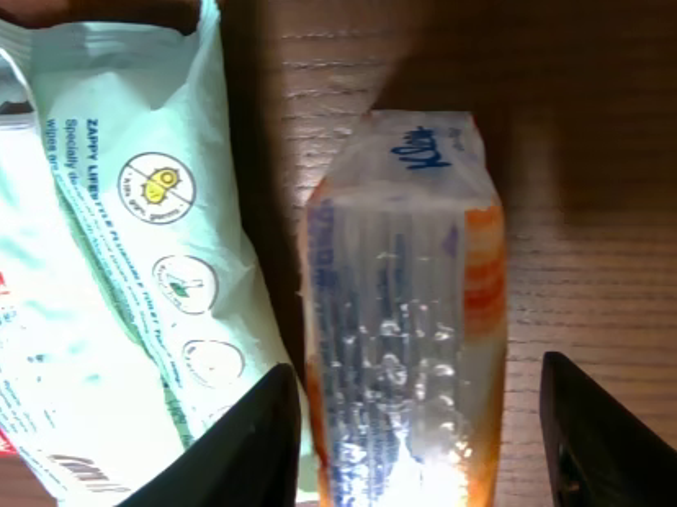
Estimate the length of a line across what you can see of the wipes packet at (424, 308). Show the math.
Real span: about 2.6 cm
Endpoints: (306, 311), (504, 307)
Span in the image = sqrt((504 - 306)^2 + (311 - 307)^2) = 198 px
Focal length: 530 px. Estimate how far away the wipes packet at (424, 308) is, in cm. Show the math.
Depth = focal length * real span / span in the image = 530 * 2.6 / 198 = 7.0 cm
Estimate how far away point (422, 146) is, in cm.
8.1
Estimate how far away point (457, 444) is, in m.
0.076
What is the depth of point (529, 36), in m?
0.104
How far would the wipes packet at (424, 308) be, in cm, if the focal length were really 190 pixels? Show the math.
Depth = focal length * real span / span in the image = 190 * 2.6 / 198 = 2.5 cm
